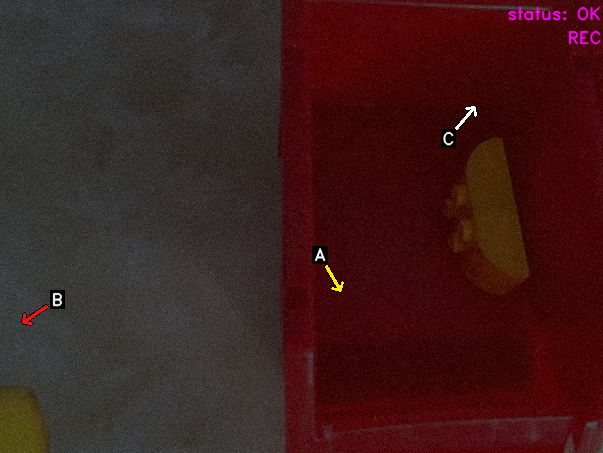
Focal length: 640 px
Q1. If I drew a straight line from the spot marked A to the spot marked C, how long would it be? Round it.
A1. The distance from the spot marked A to the spot marked C is 12 cm.

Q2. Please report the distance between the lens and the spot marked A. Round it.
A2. The distance between the lens and the spot marked A is 28 cm.

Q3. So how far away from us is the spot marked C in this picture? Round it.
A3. The image puts the spot marked C at a depth of 31 cm.

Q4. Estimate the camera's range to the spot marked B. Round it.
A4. In this image, the depth of the spot marked B is roughly 27 cm.

